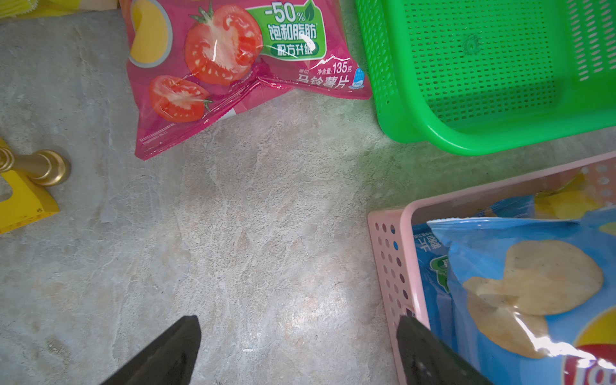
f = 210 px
Is the blue potato chips bag at (482, 241) or the green basket at (492, 75) located closer to the gripper's fingertips? The blue potato chips bag.
Should the magenta bag at (223, 55) go down or up in the frame in order to reach the blue potato chips bag at (482, 241)? Down.
On which side of the magenta bag at (223, 55) do the gripper's jaws appear in the photo, left or right? Right.
Depth relative to the camera, the magenta bag at (223, 55) vs the green basket at (492, 75): closer or farther? Closer.
